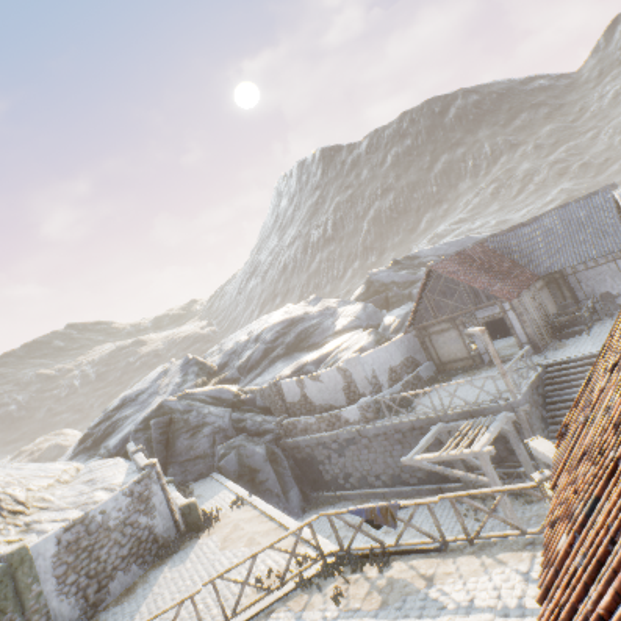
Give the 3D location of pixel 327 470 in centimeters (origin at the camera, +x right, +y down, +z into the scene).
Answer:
(67, 828, 2826)

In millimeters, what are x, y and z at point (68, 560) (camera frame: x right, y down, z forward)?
(-8107, 8176, 16867)

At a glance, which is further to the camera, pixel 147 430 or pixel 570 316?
pixel 147 430

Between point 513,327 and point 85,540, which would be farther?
point 513,327

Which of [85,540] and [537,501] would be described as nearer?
[85,540]

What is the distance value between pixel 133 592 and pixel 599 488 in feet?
56.4

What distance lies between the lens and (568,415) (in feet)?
29.2

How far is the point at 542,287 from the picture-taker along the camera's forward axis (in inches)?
1164

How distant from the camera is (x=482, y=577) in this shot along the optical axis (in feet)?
38.5

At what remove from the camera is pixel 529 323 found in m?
26.4

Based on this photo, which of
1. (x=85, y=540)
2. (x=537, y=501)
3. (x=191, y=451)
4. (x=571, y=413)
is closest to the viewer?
(x=571, y=413)

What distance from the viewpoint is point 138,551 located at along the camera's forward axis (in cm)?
1911

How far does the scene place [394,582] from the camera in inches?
500

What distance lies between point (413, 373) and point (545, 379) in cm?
679

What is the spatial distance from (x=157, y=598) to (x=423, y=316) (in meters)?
18.8

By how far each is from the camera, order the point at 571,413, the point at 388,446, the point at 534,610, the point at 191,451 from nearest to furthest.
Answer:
1. the point at 571,413
2. the point at 534,610
3. the point at 388,446
4. the point at 191,451

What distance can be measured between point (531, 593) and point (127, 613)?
12049 millimetres

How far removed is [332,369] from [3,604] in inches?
684

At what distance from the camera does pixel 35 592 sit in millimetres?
15648

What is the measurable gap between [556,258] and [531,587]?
22092 mm

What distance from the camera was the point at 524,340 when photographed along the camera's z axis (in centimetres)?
2661

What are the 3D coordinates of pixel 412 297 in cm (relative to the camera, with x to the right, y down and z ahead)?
(869, -138, 4607)

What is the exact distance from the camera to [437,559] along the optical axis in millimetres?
12978
